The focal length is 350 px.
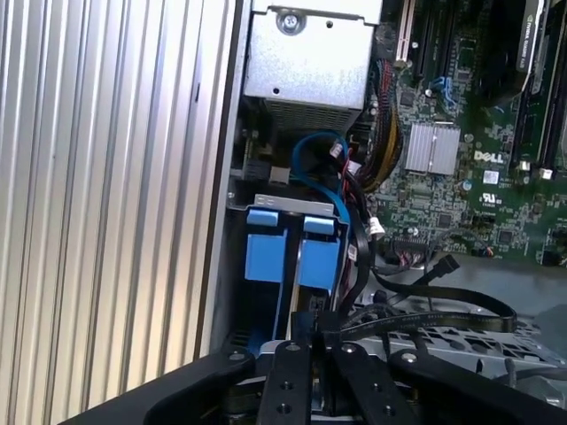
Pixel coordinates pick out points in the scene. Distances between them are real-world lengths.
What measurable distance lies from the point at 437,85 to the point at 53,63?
0.373 metres

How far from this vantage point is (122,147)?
0.352m

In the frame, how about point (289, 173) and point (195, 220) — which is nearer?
point (289, 173)

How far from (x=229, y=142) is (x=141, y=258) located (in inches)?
9.05

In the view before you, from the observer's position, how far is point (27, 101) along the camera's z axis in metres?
0.354

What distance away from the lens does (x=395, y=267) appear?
323 mm

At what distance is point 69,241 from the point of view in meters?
0.360

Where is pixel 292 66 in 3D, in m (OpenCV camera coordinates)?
(0.005, -0.077, 0.180)

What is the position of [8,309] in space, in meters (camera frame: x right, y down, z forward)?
(-0.292, 0.099, 0.367)

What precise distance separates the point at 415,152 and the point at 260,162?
0.170 metres

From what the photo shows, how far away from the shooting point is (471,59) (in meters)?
0.312

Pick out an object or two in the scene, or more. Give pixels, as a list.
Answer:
- flat black cable (425, 321)

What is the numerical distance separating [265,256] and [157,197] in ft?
0.665

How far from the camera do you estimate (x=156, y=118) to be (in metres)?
0.351

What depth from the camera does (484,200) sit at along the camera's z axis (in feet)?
1.055

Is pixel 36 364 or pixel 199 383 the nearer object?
pixel 199 383

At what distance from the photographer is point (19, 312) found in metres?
0.370

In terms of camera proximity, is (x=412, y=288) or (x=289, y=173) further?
(x=412, y=288)
